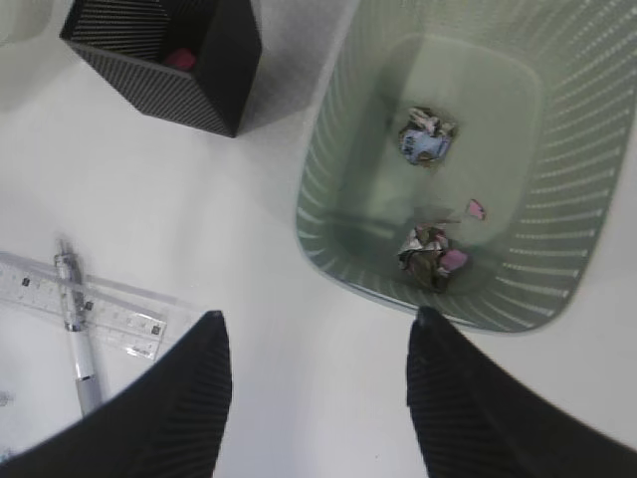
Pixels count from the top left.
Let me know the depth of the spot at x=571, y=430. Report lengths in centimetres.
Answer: Approximately 7.0 centimetres.
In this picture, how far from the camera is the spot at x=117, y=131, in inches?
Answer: It's 13.8 inches away.
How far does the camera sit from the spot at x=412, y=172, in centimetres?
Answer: I'd estimate 34.0 centimetres.
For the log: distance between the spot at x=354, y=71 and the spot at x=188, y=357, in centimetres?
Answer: The distance is about 26.3 centimetres.
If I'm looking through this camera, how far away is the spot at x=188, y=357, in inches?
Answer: That's 3.7 inches.
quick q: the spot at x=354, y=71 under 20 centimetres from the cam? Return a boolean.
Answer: false
